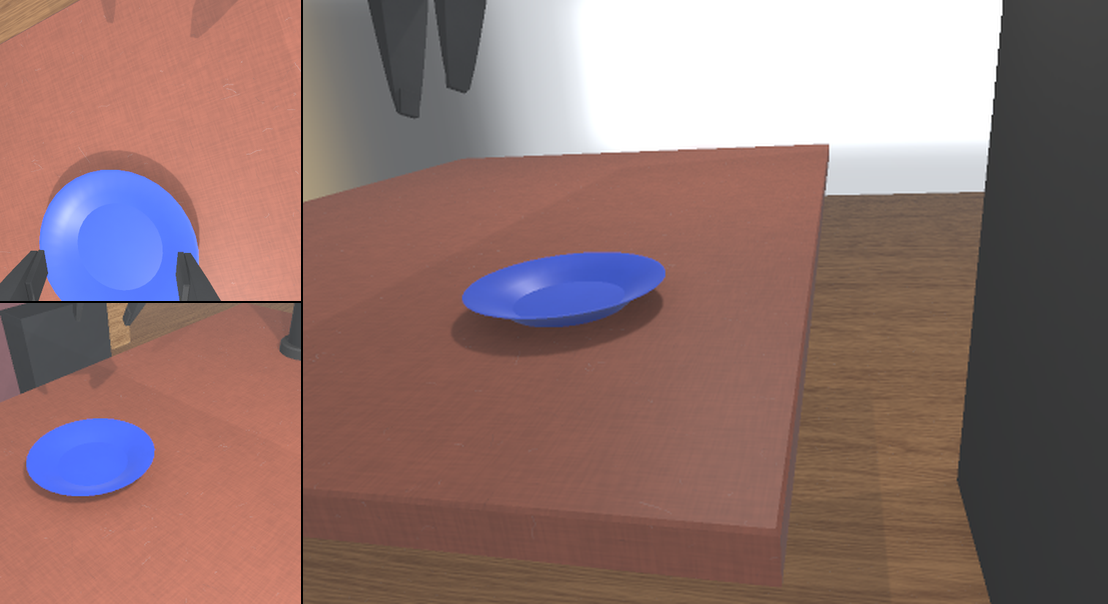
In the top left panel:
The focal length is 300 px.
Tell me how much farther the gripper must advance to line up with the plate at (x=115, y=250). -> Approximately 13 cm.
